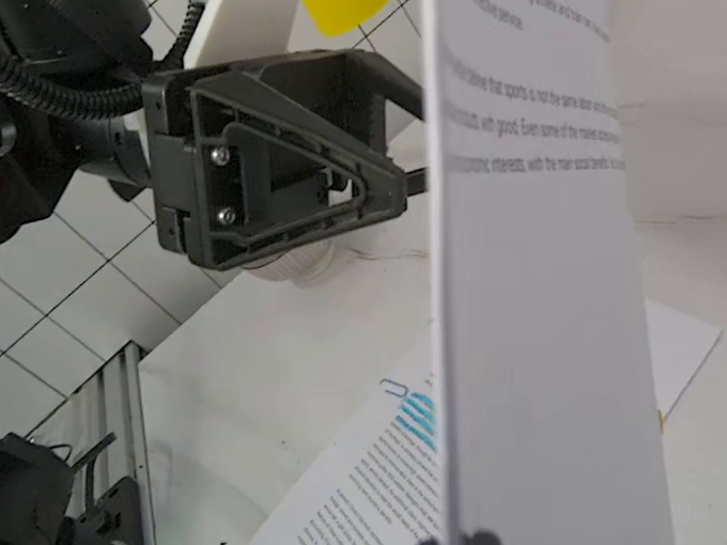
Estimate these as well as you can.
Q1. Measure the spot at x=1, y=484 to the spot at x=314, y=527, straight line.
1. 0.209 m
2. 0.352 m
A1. 1. 0.209 m

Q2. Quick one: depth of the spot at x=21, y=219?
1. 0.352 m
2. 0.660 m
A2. 1. 0.352 m

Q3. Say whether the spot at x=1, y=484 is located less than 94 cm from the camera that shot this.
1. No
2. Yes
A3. 2. Yes

